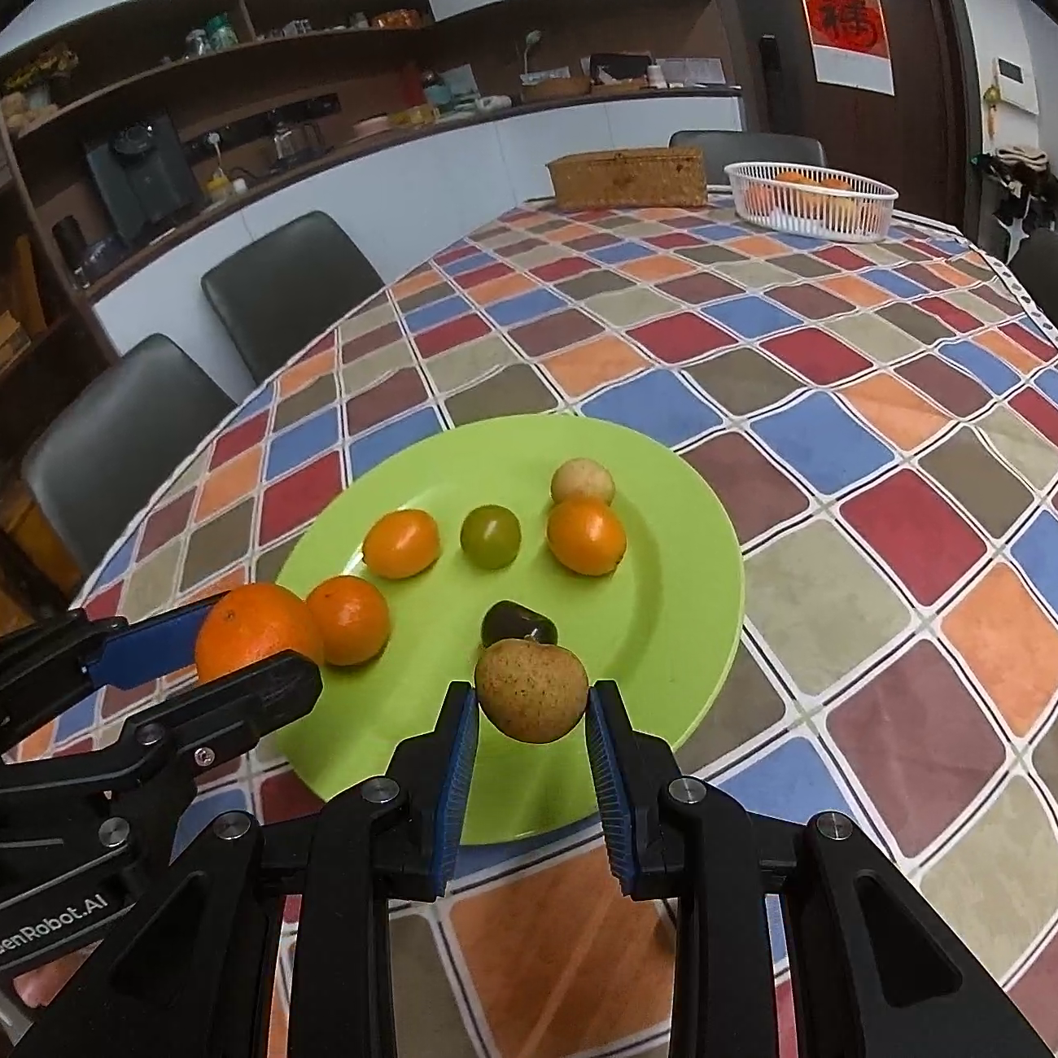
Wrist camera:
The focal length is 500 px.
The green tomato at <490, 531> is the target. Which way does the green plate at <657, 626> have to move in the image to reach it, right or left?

Left

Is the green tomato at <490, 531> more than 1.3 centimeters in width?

Yes

